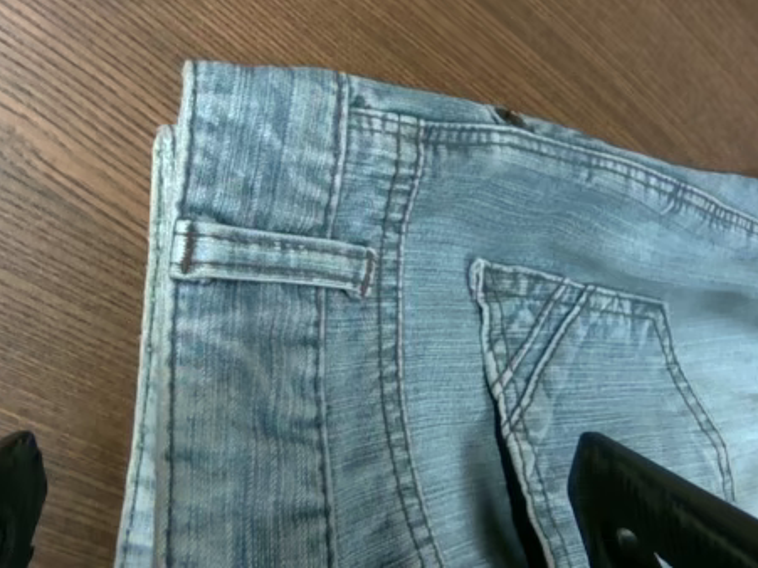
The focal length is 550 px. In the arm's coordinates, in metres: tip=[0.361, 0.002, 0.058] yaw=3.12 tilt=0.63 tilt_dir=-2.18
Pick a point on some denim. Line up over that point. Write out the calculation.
Denim: pixel (447, 279)
Where the gripper would land: (219, 395)
Offset right in the image ≈ 0.081 m
Offset up in the image ≈ 0.036 m
Image right, in the arm's axes = (cos(yaw), sin(yaw)) = (cos(3.12), sin(3.12)) = (-1.000, 0.022)
Image up, in the arm's axes = (-sin(yaw), cos(yaw)) = (-0.022, -1.000)
Move = offset right × image right + offset up × image up = 0.081 × (-1.000, 0.022) + 0.036 × (-0.022, -1.000) = (-0.082, -0.034) m
New position = tip + move = (0.361, 0.002) + (-0.082, -0.034) = (0.279, -0.032) m
Length of the move = √((-0.082)² + (-0.034)²) = 0.089 m
Lined up before moving (within 0.02 m)? 0.089 ≥ 0.02, so no
